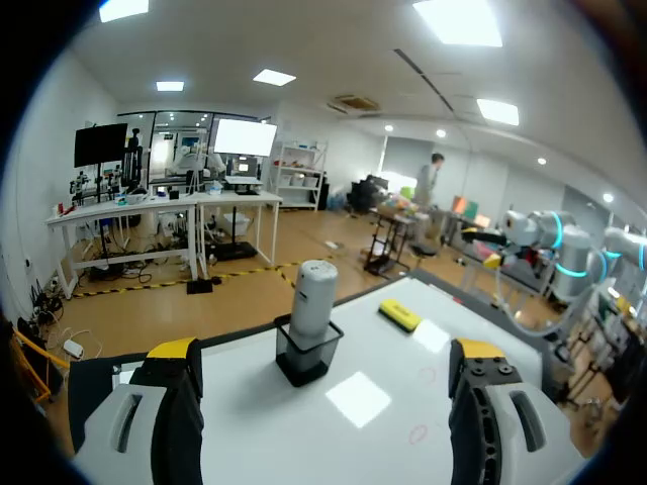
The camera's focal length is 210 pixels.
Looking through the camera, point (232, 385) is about 26.0 centimetres away.
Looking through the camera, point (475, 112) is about 225.5 centimetres away.
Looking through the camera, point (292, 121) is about 427.0 centimetres away.
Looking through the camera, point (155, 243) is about 211.9 centimetres away.
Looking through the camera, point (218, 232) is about 259.6 centimetres away.
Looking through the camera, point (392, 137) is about 496.2 centimetres away.
